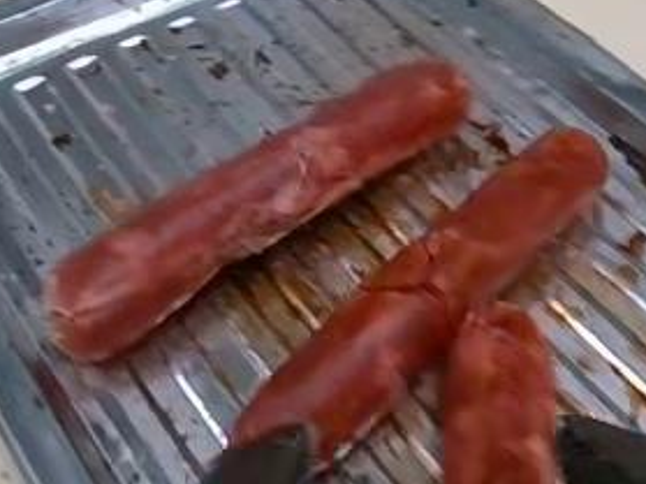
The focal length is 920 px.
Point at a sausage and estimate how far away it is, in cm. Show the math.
Position in the image: (137, 272)
Opposite edges: (227, 161), (278, 238)
Span in the image = √((278 - 227)² + (238 - 161)²) = 92 px
True span ≈ 1.6 cm
Distance from the camera = focal length · true span / span in the image = 920 · 1.6 / 92 = 16.0 cm
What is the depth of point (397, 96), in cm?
17.6
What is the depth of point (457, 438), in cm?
13.8
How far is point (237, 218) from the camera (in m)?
0.161
